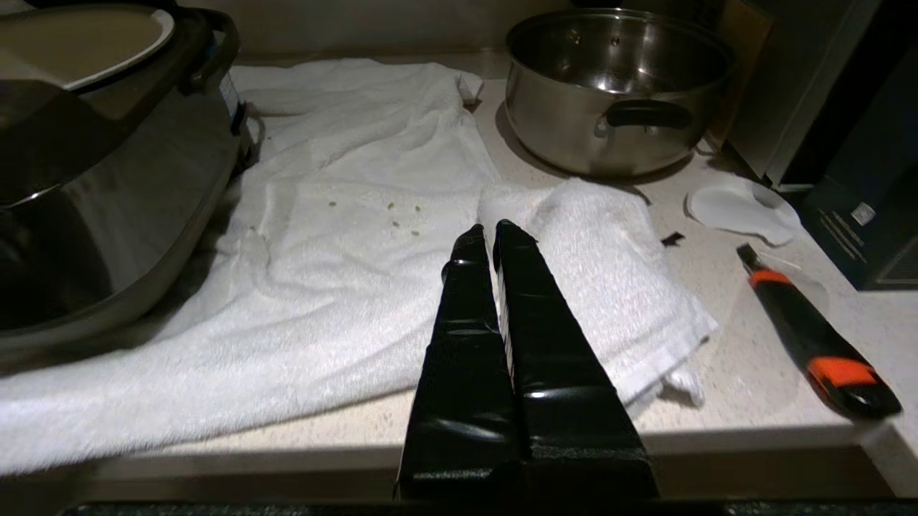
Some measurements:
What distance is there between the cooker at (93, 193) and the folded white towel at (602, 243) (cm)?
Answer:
34.1 centimeters.
